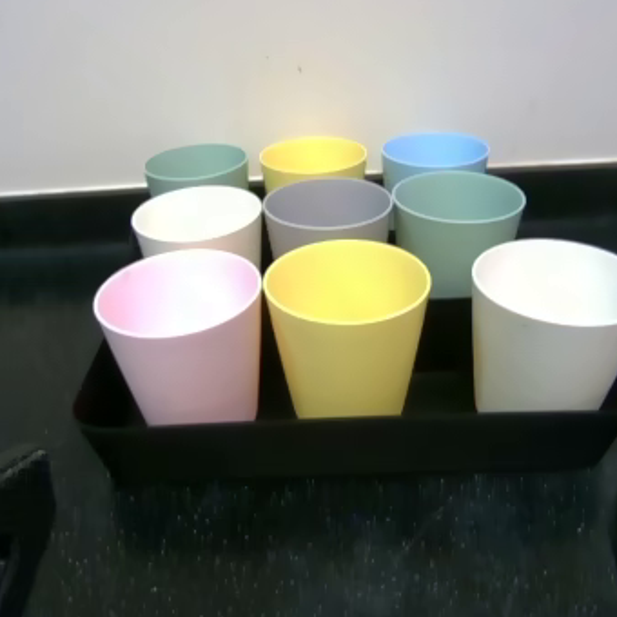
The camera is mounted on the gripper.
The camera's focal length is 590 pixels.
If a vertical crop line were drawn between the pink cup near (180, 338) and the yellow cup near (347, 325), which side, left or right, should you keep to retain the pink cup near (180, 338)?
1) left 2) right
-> 1) left
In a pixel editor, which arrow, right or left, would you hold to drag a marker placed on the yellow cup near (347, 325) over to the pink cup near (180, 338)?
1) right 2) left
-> 2) left
